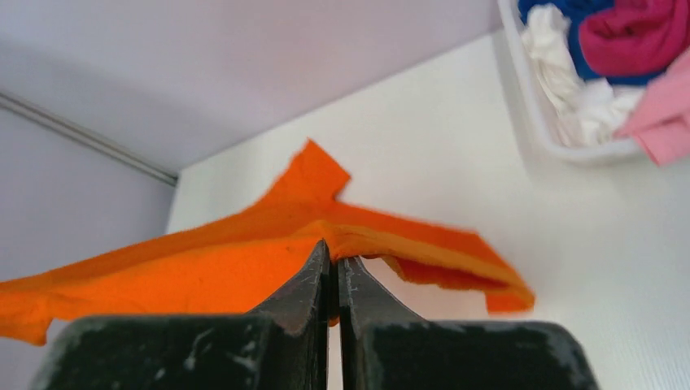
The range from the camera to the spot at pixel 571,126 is 389 millimetres.
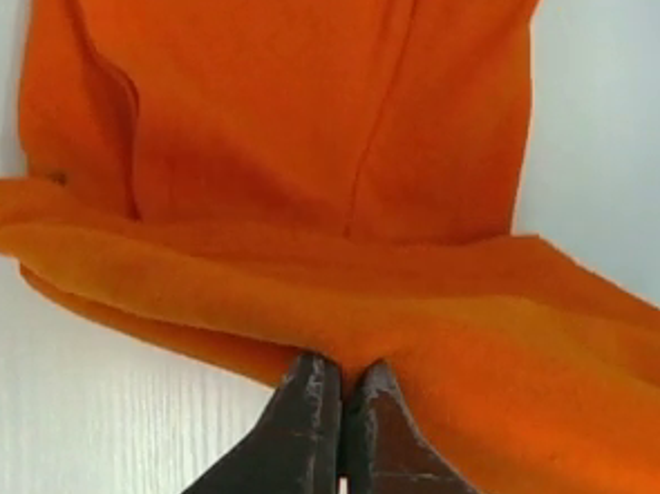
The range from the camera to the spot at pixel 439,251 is 350 millimetres.
